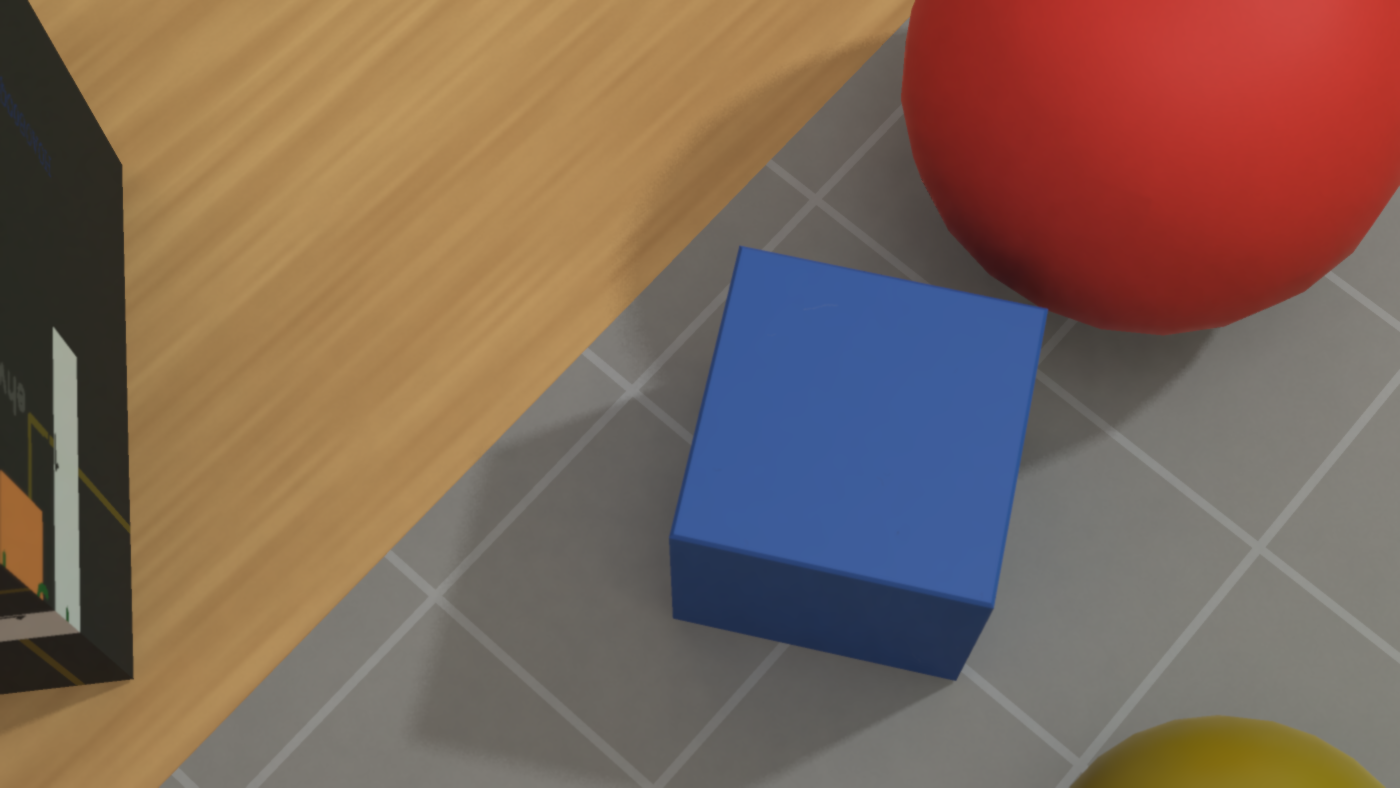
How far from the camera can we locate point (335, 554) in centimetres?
33.9

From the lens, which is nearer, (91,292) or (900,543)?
(900,543)

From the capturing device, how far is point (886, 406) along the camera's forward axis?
29.8cm

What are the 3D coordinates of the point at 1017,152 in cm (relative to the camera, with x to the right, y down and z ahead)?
(4.6, -3.5, 30.1)

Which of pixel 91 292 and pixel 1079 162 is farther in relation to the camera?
pixel 91 292

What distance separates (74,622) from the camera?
0.300 metres

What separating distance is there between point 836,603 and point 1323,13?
0.109 metres

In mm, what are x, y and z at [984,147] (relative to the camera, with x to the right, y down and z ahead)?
(42, -36, 305)

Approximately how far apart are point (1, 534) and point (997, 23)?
15.5cm

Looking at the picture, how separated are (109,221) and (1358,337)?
21.2 cm

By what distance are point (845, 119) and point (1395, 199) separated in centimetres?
9.7

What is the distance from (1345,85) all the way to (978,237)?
58 millimetres

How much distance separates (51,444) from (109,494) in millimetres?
32

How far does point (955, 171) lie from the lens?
1.025 feet

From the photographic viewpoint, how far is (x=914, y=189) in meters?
0.362

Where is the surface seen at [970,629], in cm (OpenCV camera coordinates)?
(3.9, 3.4, 30.0)

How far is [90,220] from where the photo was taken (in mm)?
336

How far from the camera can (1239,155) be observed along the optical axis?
0.291m

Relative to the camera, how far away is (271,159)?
36.5cm

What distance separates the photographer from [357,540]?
13.39 inches
